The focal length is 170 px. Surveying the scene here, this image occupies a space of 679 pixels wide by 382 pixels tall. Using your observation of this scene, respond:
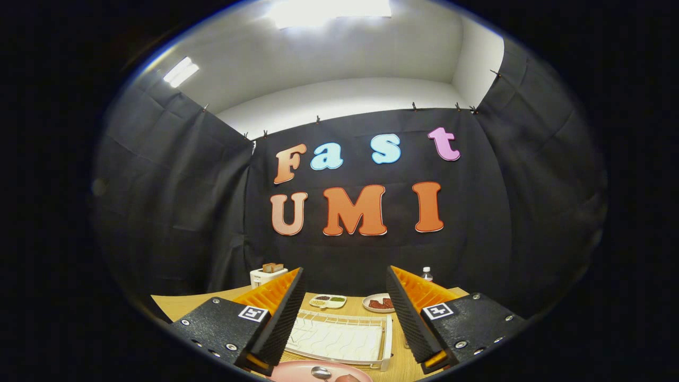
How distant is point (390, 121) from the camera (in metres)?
1.077

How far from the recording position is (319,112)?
4.840ft

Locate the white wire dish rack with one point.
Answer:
(339, 337)

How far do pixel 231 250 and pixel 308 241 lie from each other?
1.781 ft

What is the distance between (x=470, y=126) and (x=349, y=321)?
147.1 centimetres

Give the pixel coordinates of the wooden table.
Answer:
(183, 305)

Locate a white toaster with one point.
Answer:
(265, 275)

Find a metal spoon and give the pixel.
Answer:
[321,373]

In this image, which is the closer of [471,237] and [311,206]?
[471,237]

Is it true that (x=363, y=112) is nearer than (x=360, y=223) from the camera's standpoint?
No

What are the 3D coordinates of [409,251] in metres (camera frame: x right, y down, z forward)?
(0.319, 0.301, 0.778)

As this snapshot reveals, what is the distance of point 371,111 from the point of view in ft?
4.119

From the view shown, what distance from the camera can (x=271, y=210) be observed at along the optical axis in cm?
105.6

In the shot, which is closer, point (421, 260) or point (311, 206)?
point (421, 260)

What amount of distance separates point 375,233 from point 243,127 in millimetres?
1963

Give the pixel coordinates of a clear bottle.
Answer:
[426, 274]

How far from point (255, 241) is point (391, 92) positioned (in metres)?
2.008

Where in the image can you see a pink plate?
[297, 371]

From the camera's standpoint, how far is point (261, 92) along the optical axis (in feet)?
5.788

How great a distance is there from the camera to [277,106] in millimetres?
1661

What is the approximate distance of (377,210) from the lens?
886 millimetres

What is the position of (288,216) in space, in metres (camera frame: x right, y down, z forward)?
(-0.336, 0.131, 1.009)

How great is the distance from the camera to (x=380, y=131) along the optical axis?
3.493 ft
